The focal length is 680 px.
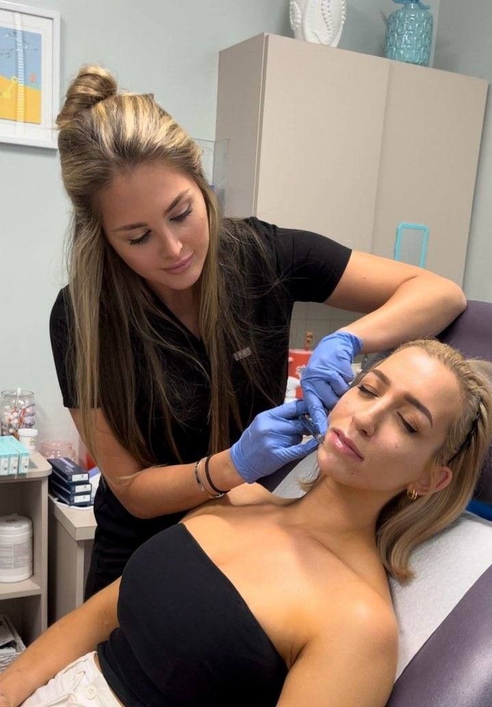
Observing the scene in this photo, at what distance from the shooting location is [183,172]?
126cm

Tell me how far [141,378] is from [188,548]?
1.18 feet

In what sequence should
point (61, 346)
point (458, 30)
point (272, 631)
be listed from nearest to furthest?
point (272, 631), point (61, 346), point (458, 30)

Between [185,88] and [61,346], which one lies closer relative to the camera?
[61,346]

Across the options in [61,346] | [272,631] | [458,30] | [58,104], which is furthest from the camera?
[458,30]

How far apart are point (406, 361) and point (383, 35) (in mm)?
2301

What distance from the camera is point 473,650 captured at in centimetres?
97

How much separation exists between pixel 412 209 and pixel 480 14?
92cm

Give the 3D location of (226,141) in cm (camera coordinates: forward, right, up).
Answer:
(271, -8, 85)

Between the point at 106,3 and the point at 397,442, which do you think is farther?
the point at 106,3

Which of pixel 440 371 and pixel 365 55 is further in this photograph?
pixel 365 55

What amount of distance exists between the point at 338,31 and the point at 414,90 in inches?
15.2

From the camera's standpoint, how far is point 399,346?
1.33m

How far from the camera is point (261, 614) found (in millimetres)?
1107

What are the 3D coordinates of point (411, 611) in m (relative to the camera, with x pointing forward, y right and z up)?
(1.14, 0.28, -0.43)

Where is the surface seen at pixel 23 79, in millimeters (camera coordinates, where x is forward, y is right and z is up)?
(2361, -775, 952)

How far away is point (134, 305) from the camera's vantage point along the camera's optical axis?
139 cm

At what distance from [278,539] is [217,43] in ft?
7.08

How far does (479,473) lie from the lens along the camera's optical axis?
1232 millimetres

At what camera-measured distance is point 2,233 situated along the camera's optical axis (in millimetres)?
2455

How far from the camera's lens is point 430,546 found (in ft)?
4.02

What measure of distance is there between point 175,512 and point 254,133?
159 centimetres

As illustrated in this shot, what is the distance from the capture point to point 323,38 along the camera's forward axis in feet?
8.57
